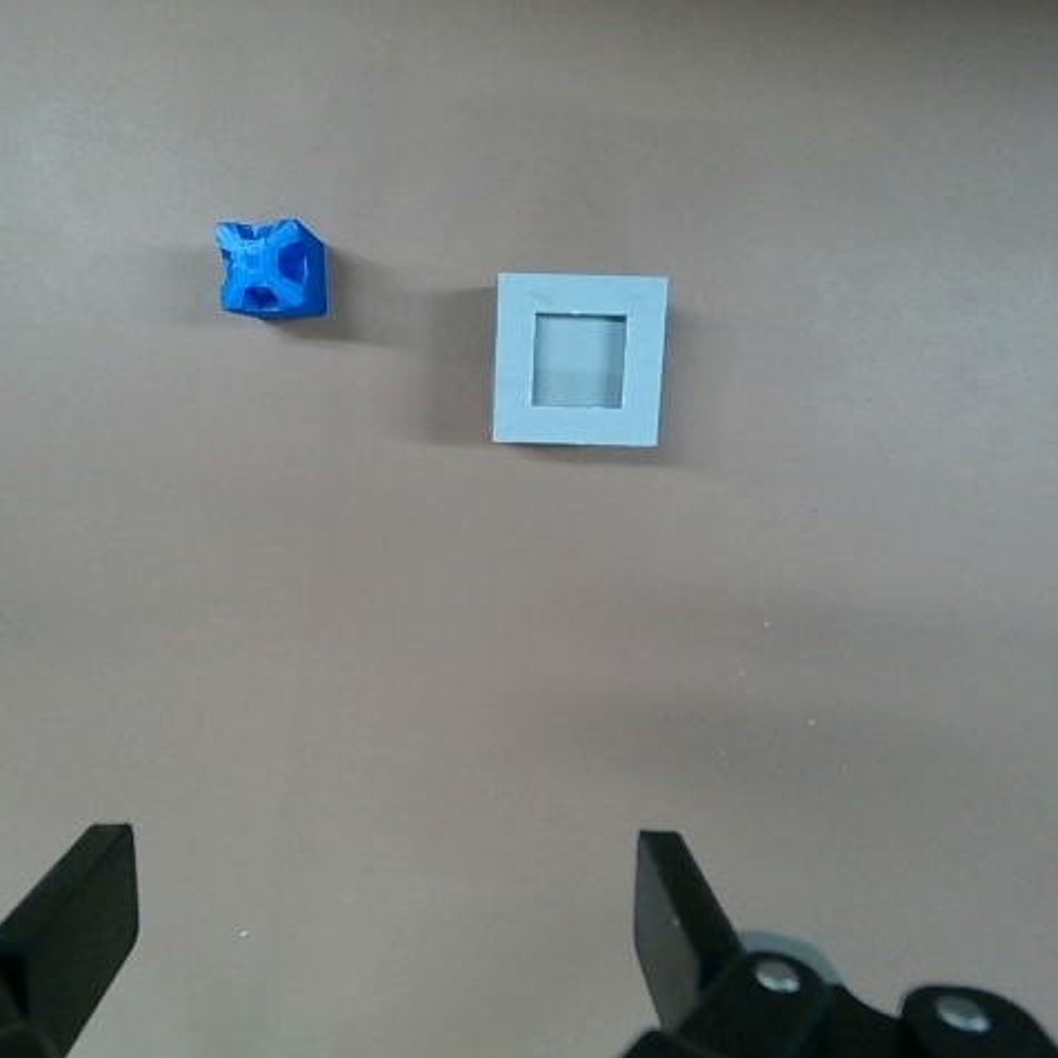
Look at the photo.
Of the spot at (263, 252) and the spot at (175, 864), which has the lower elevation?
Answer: The spot at (175, 864)
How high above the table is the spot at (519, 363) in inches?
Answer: Approximately 3.0 inches
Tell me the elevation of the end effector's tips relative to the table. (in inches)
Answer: Approximately 16.1 inches
